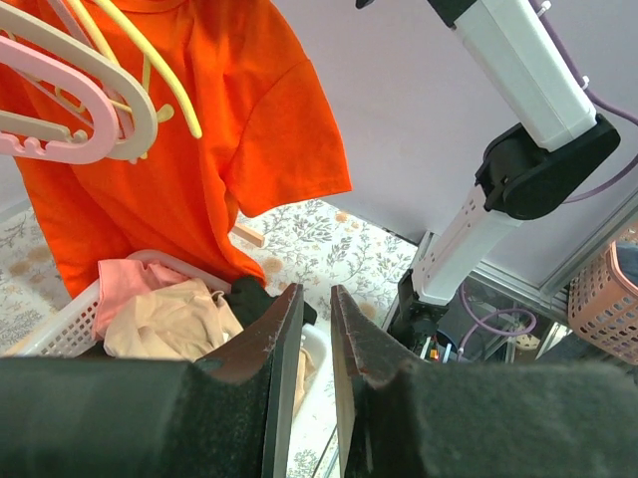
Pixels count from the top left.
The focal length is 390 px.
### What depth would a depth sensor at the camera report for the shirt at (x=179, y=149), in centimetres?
I'd say 45.8 cm.

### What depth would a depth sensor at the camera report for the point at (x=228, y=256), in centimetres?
I'd say 54.8 cm.

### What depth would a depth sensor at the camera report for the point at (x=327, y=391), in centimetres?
I'd say 60.5 cm.

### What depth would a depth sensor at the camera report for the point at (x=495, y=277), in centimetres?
I'd say 87.6 cm.

